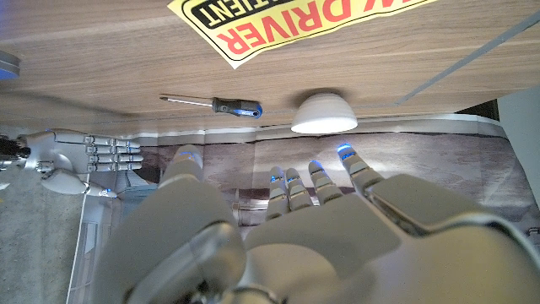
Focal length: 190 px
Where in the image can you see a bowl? 323,113
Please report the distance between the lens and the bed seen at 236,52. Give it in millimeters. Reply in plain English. This image doesn't seem to have a bed in it.
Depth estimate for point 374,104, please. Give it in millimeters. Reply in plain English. Estimated at 464mm.
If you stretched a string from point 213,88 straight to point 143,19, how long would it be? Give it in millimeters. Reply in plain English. Just about 173mm.
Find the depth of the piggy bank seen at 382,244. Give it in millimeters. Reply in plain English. No piggy bank in view, so I can't say.
